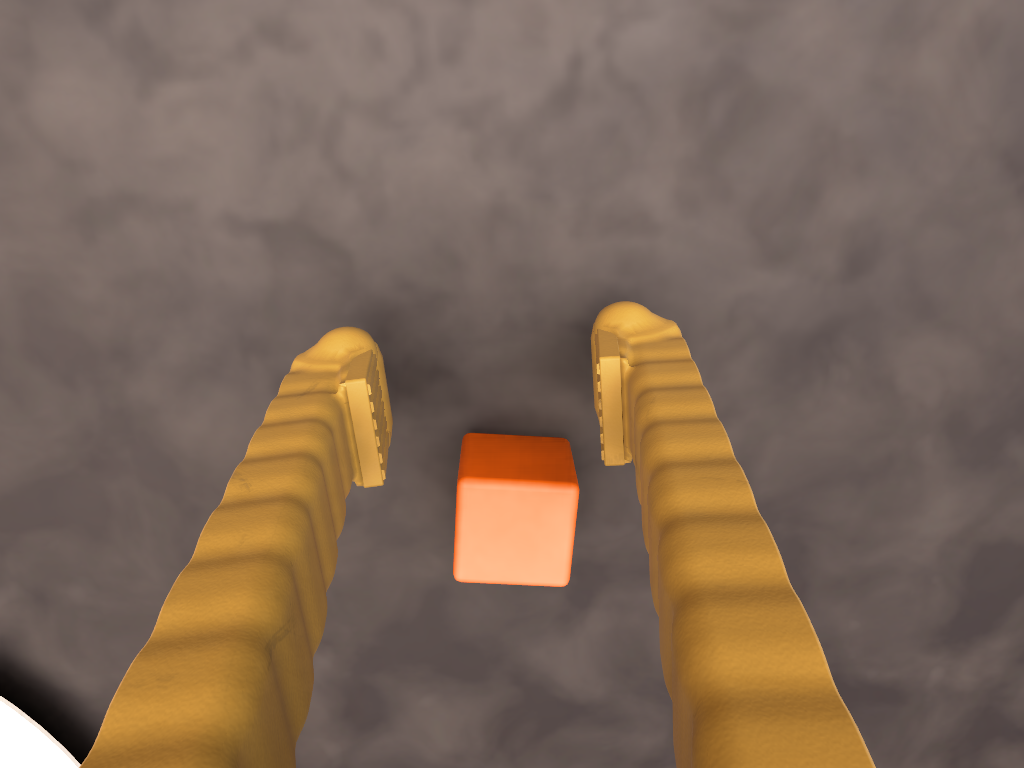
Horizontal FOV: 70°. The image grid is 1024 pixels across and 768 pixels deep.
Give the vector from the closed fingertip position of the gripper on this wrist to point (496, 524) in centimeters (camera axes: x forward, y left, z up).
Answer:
(0.7, -0.2, -4.7)

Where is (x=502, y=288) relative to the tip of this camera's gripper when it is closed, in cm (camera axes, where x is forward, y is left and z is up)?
(2.1, -0.4, 3.2)

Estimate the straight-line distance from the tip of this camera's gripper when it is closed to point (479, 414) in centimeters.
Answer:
3.9

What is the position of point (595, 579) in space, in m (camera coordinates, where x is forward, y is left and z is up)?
(0.295, -0.034, -0.079)

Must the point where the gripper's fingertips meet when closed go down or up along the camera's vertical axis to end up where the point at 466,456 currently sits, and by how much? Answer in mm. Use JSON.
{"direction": "down", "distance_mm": 26}

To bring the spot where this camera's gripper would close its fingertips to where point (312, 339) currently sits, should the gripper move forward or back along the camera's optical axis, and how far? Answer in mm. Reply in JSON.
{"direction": "forward", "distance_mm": 26}

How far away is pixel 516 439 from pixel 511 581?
0.165ft

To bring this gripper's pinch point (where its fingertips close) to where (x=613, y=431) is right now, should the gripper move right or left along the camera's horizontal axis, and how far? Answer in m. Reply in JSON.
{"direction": "right", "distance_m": 0.035}

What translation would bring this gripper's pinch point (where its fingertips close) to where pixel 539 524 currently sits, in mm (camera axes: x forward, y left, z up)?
(7, -16, -47)

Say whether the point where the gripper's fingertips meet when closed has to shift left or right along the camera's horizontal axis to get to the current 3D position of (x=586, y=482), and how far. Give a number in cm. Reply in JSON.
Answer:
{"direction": "right", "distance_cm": 3.5}

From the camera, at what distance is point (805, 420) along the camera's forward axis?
0.895 feet

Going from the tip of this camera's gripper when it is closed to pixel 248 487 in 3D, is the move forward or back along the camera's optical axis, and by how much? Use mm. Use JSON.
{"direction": "back", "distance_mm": 88}

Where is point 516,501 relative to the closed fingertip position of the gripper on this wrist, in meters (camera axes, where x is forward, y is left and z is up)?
(0.004, -0.008, -0.039)

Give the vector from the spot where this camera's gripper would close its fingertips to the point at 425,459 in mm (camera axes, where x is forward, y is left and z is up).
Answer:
(43, 26, -29)

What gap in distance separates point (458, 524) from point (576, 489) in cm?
4.0

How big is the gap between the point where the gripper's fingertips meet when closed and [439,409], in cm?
4.2

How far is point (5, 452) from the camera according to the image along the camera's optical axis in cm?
27.3

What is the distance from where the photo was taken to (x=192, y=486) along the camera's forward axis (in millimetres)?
279

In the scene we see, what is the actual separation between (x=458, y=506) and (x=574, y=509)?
0.124ft

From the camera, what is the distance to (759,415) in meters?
0.272
